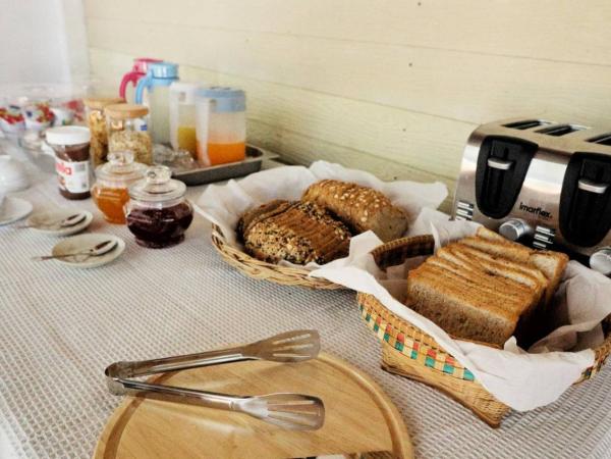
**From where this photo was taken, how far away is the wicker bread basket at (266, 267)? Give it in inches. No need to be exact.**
37in from the camera.

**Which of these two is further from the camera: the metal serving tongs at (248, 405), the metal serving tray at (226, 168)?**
The metal serving tray is the farther one.

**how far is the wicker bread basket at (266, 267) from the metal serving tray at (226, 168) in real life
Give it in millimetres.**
roughly 460mm

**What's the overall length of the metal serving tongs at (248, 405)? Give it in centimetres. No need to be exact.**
Somewhere around 23cm.

